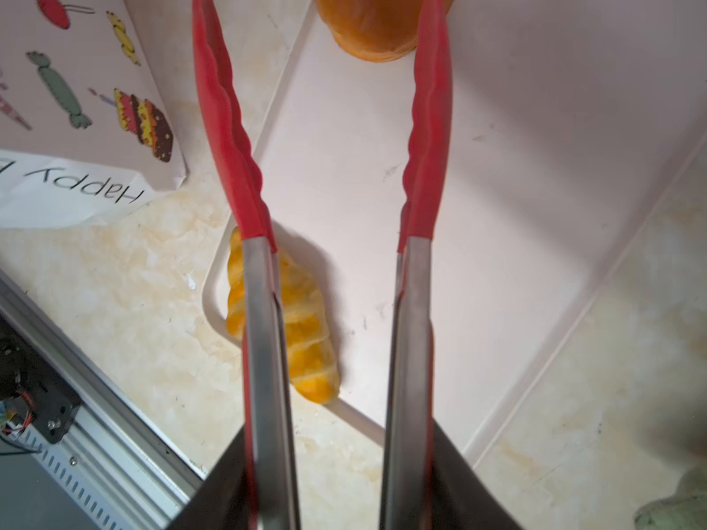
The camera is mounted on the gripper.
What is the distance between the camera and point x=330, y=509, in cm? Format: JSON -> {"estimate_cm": 28.4}
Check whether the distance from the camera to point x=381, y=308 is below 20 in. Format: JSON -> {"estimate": true}
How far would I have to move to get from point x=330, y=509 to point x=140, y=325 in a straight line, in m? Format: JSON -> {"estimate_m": 0.257}
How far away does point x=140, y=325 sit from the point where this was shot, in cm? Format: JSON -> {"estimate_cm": 30.2}
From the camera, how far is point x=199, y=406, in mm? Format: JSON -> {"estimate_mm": 299}
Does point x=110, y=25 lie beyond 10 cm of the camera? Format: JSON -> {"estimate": true}
